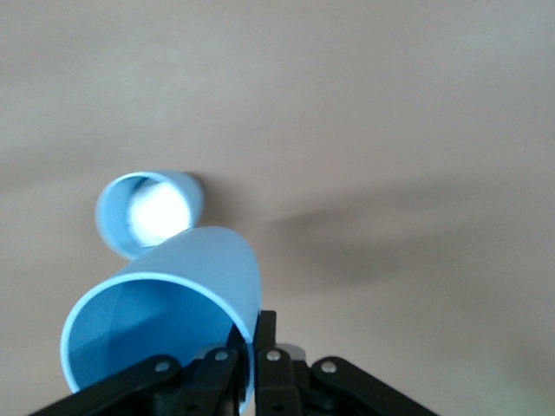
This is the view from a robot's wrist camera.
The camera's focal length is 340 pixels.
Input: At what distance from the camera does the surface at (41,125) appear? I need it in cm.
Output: Approximately 36.3cm.
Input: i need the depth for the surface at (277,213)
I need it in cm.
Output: Approximately 38.8cm.
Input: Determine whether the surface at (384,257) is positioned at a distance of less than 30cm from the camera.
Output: No.
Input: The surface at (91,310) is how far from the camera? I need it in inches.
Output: Approximately 5.6in.
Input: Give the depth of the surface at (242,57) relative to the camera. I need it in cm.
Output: Approximately 34.9cm.
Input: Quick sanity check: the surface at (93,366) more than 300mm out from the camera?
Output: No.
